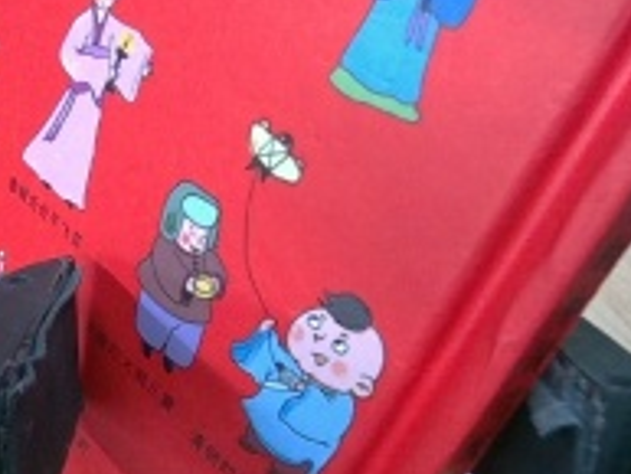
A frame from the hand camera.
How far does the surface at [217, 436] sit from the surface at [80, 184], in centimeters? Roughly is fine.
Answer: 4 cm
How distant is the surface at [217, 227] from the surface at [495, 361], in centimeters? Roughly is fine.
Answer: 3 cm
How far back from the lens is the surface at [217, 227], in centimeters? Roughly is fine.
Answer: 8 cm
